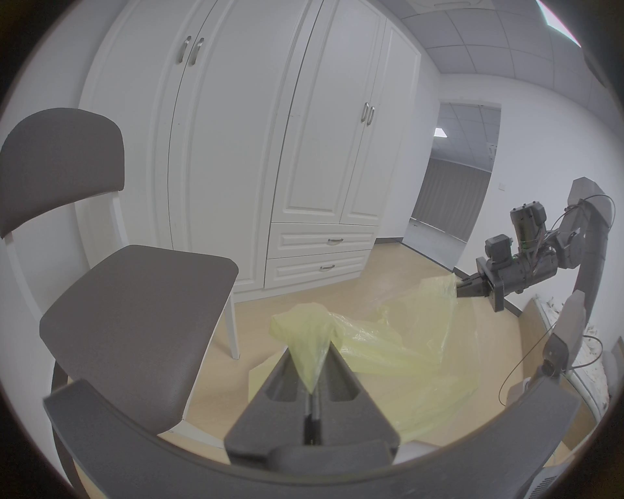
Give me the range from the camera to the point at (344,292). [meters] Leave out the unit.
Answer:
1.115
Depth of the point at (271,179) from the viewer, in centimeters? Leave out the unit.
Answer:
62.5
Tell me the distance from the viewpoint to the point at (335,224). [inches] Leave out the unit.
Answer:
36.1
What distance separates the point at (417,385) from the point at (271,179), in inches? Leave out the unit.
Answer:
42.6
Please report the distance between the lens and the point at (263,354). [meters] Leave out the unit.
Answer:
0.606
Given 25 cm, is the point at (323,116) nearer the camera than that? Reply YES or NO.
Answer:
NO
